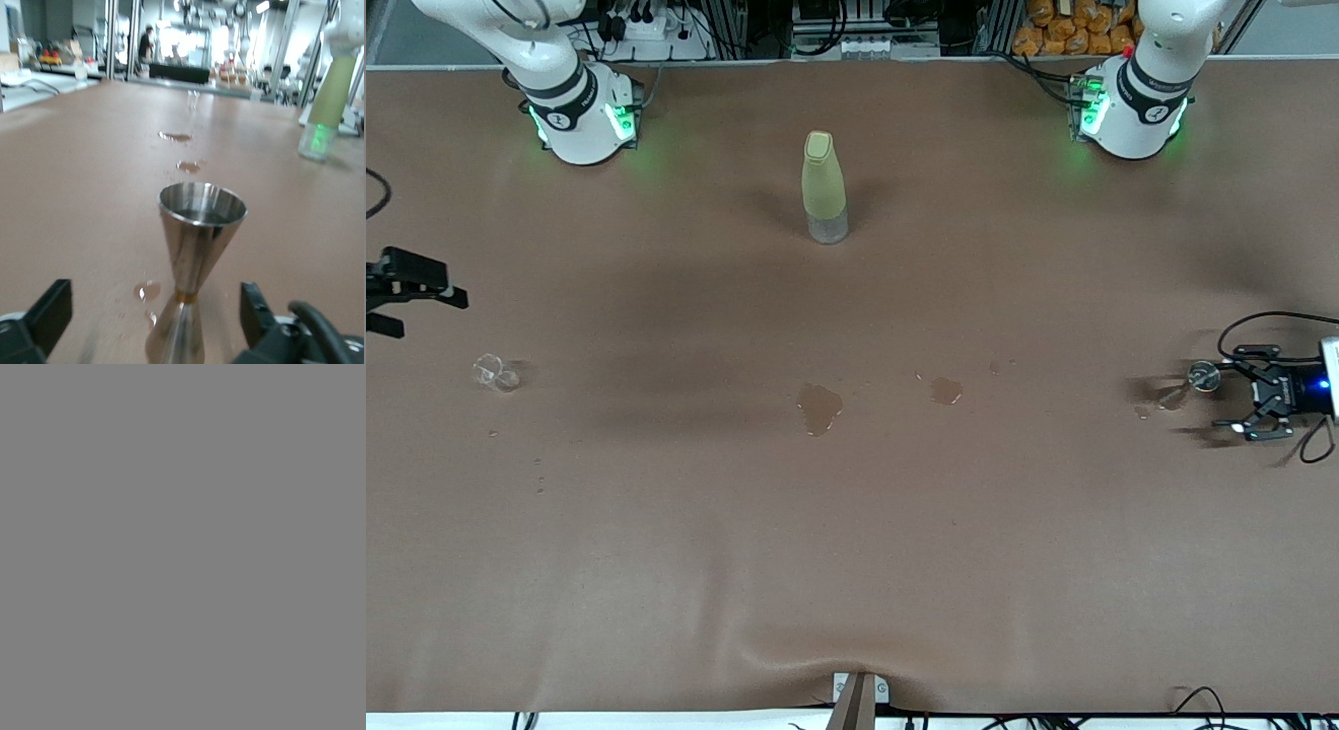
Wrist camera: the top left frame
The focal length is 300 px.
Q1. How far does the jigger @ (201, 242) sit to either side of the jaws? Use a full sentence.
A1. The lateral shift required before the jaws line up with the jigger @ (201, 242) is 2.4 cm right.

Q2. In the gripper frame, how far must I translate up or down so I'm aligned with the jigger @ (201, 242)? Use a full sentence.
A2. In the gripper frame, the vertical correction needed to align with the jigger @ (201, 242) is 3.4 cm up.

